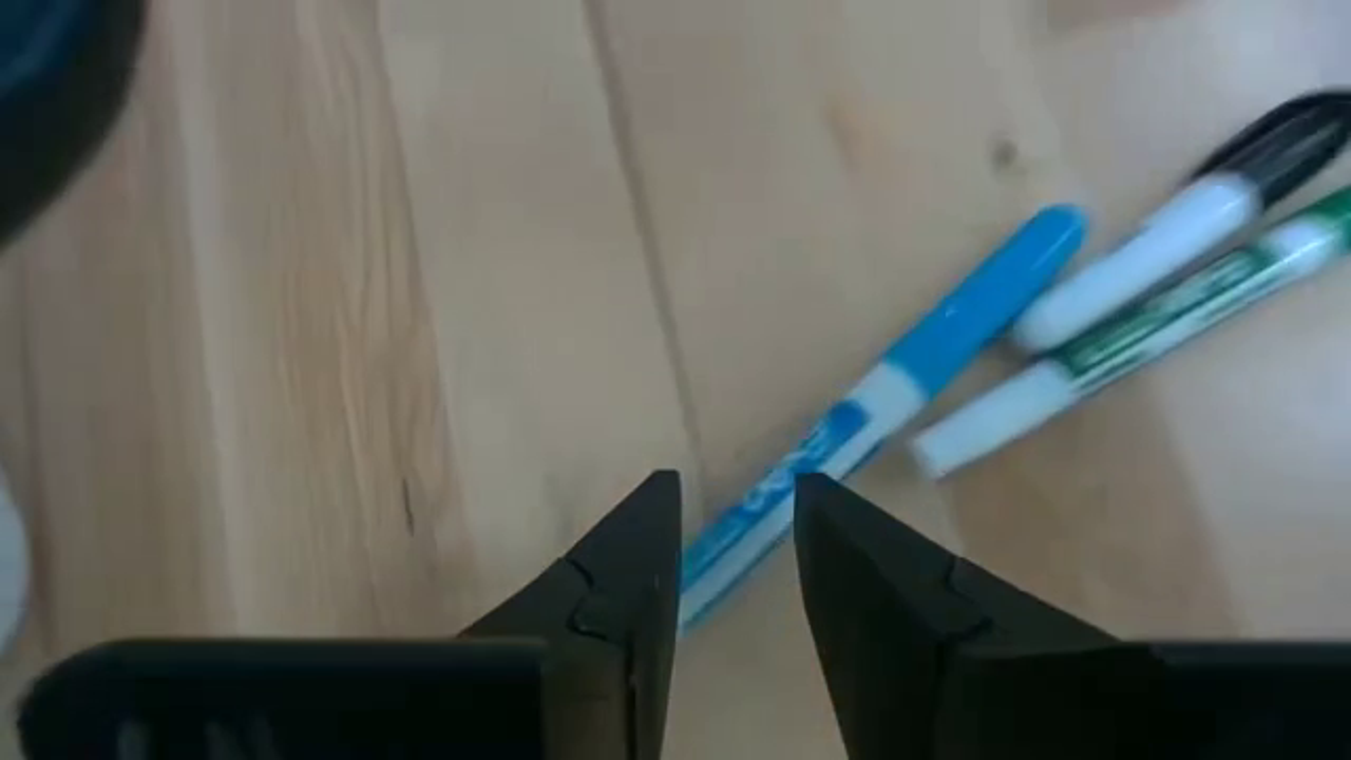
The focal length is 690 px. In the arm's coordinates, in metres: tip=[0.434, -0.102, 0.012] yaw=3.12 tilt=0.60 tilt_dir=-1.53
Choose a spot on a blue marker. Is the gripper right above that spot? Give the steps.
Blue marker: at (929, 359)
Going straight down, the gripper lands at: (739, 513)
Gap right in the picture: about 0.036 m
Gap up in the picture: about 0.028 m
Picture right, in the arm's axes = (cos(yaw), sin(yaw)) = (cos(3.12), sin(3.12)) = (-1.000, 0.022)
Picture up, in the arm's axes = (-sin(yaw), cos(yaw)) = (-0.022, -1.000)
Move = gap right * picture right + gap up * picture up = 0.036 * (-1.000, 0.022) + 0.028 * (-0.022, -1.000) = (-0.037, -0.027) m
Goal = tip + move = (0.434, -0.102) + (-0.037, -0.027) = (0.397, -0.129) m
Distance to move = sqrt((-0.037)^2 + (-0.027)^2) = 0.046 m
Lined up (within 0.02 m)? 0.046 >= 0.02, so no
